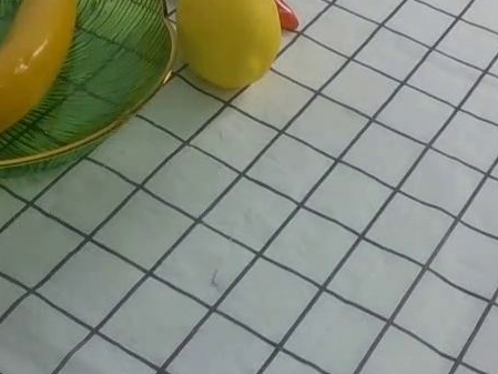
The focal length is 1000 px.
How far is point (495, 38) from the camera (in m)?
0.734
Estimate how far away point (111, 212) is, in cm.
56.4
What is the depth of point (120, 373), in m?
0.490
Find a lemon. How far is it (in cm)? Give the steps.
Location: (227, 18)
Edges: (180, 34), (277, 16)
Size in the image = sqrt((277 - 180)^2 + (34 - 16)^2) = 99 px
Actual size: about 5.9 cm
Depth = focal length * actual size / size in the image = 1000 * 5.9 / 99 = 59.6 cm
